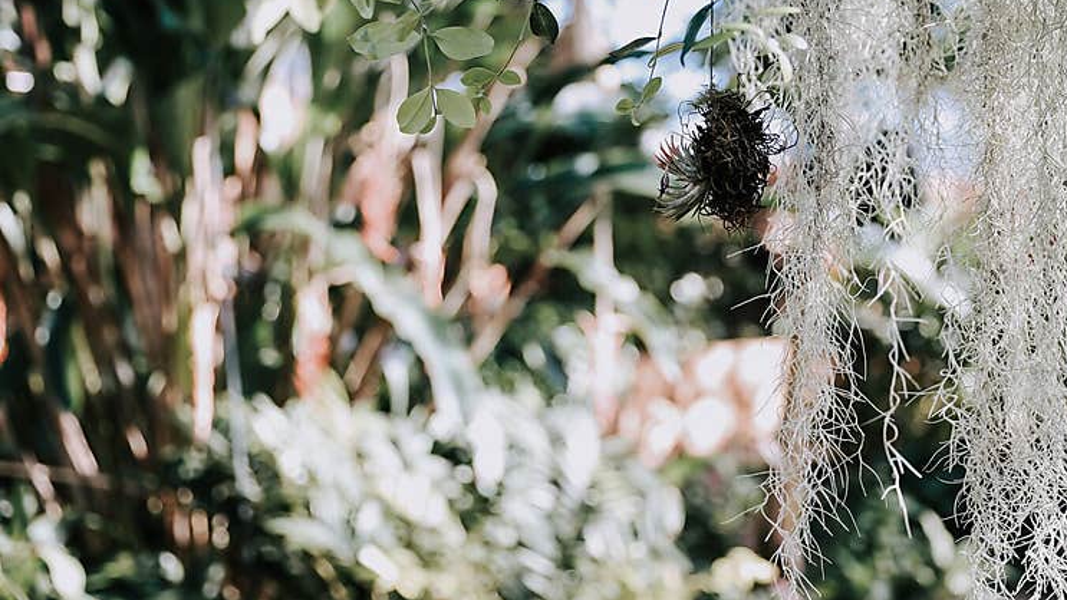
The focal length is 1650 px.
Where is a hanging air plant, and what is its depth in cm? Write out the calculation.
Location: (718, 160)
Endpoints: (695, 214), (744, 98)
Span in pixels = √((744 − 695)² + (214 − 98)²) = 126 px
Physical span ≈ 10.9 cm
Depth = focal length × physical span / span in pixels = 1650 × 10.9 / 126 = 142.7 cm
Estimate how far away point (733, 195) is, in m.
1.432
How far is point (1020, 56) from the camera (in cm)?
136.7
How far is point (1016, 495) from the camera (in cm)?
137.5
